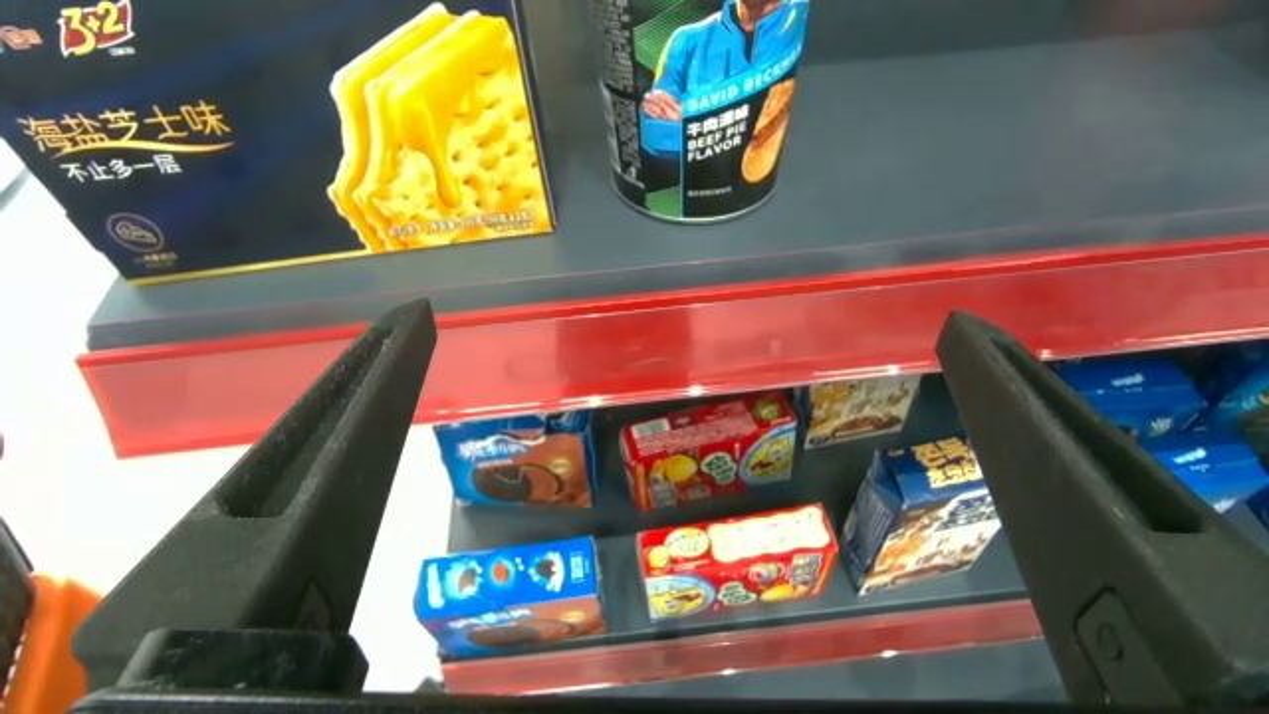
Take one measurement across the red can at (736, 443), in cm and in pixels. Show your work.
Actual size ≈ 16.2 cm
Endpoints: (627, 468), (795, 431)
Size in the image = √((795 - 627)² + (468 - 431)²) = 172 px
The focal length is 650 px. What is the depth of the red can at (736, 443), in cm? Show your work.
Depth = focal length · actual size / size in the image = 650 · 16.2 / 172 = 61.2 cm
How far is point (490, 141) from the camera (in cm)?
24.1
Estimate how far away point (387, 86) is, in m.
0.219
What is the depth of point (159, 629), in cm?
6.5
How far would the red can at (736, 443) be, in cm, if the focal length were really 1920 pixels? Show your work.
Depth = focal length · actual size / size in the image = 1920 · 16.2 / 172 = 180.8 cm
